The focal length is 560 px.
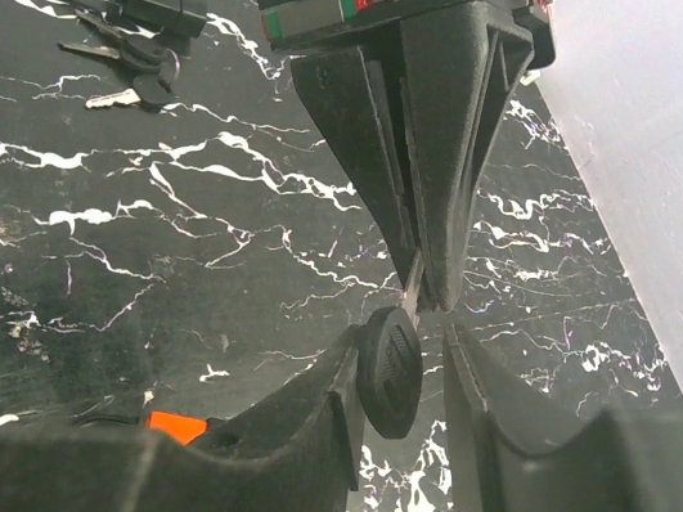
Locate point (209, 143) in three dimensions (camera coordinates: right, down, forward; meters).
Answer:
(-0.083, -0.072, 0.370)

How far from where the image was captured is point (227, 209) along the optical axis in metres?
0.354

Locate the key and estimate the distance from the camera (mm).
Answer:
(389,372), 130 mm

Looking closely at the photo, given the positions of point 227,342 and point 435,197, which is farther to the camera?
point 227,342

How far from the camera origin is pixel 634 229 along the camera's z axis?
2.196 ft

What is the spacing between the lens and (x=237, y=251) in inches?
13.57

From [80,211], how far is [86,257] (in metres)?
0.026

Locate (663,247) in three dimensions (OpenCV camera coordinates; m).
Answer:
(0.397, -0.011, 0.643)

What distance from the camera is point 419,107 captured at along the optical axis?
143 millimetres

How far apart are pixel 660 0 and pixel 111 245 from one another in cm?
67.9

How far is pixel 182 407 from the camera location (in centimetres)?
28.5

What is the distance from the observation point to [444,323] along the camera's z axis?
0.425 meters

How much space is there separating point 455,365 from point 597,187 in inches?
27.12

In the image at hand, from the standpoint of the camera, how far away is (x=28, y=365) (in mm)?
257

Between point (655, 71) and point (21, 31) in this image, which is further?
point (655, 71)

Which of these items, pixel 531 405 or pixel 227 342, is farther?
pixel 227 342

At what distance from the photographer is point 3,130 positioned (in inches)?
11.71

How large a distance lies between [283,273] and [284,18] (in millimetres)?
218
